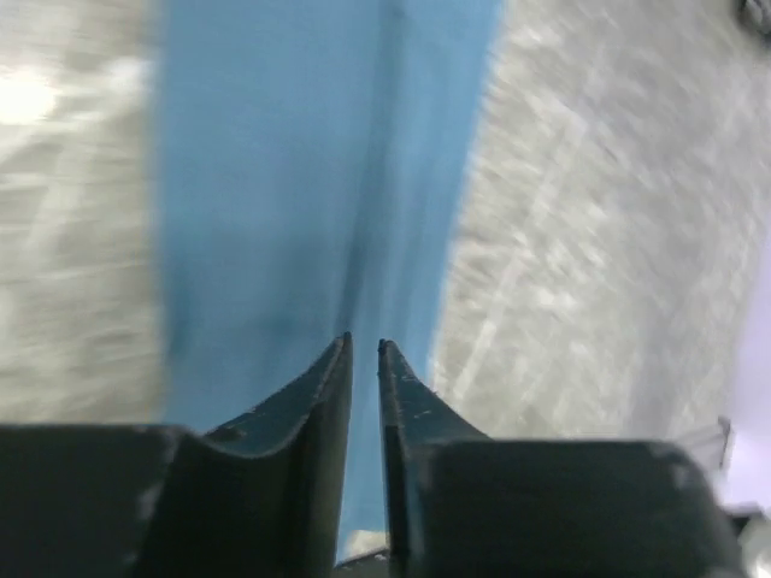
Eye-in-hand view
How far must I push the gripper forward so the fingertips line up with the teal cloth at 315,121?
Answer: Around 5.2 inches.
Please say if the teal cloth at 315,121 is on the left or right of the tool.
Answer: Left.
